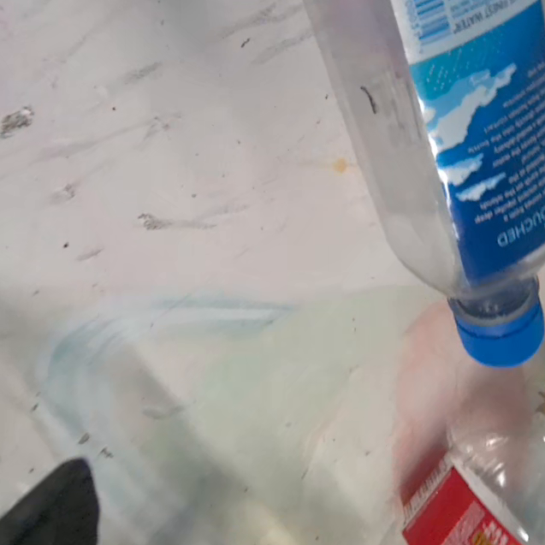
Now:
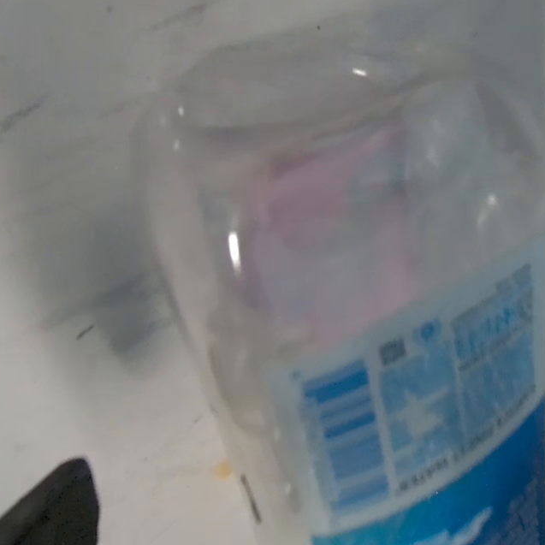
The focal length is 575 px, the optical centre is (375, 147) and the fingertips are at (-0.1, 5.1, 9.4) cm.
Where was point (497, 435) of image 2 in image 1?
[511, 8]
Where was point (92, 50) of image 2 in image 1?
out of view
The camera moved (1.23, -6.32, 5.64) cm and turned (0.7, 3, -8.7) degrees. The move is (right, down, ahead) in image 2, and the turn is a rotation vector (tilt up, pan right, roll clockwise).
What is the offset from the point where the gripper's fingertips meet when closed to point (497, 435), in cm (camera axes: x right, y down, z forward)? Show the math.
Match in image 1: (511, 8)
Lens distortion: small, but non-square pixels can throw off triangulation
Estimated depth ~ 8.3 cm
Right of the camera ~ 1.8 cm
Down from the camera ~ 3.9 cm
From the fingertips = (right, down, depth) - fingertips = (1.8, 3.9, 8.3) - (-0.1, 5.1, 9.4) = (1.9, -1.2, -1.1) cm
Would closing now pinch that exact spot? maybe
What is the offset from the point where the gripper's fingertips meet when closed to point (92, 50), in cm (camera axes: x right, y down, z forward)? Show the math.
Match in image 1: out of view, so can't triangulate
Estimated depth ~ 9.2 cm
Right of the camera = (x - centre x) * depth / focal length = (92 - 375) * 9.2 / 575 = -4.5 cm
Down from the camera = (y - centre y) * depth / focal length = (50 - 147) * 9.2 / 575 = -1.6 cm
From the fingertips = (right, down, depth) - fingertips = (-4.5, -1.6, 9.2) - (-0.1, 5.1, 9.4) = (-4.4, -6.7, -0.2) cm
Would closing now pinch that exact spot? no
